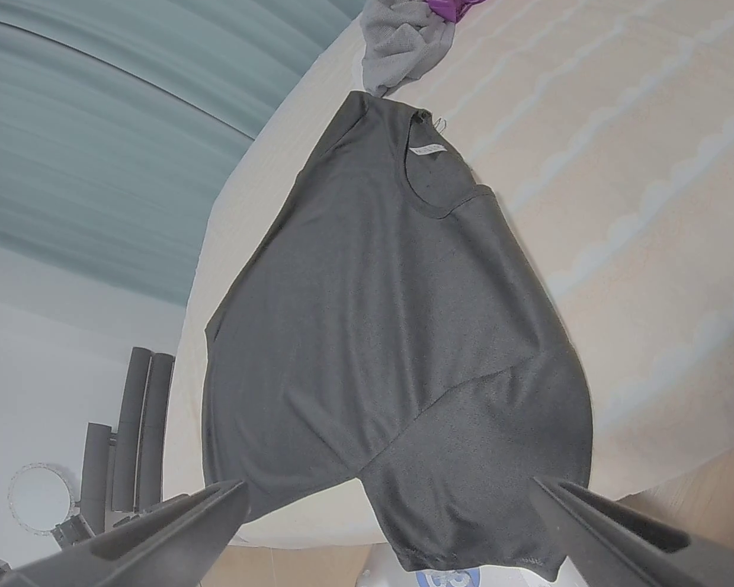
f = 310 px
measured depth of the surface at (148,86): 4.0 ft
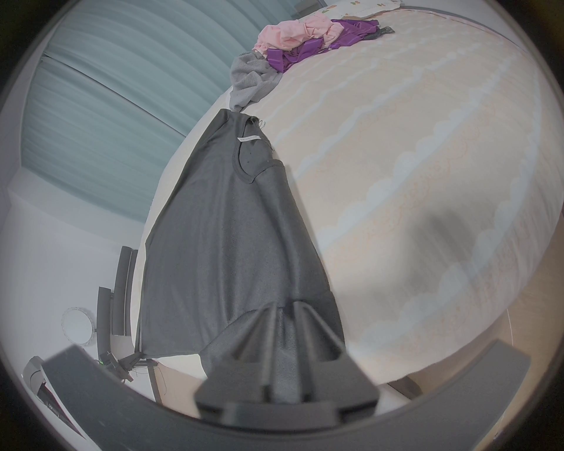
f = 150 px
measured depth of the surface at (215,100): 3.6 ft
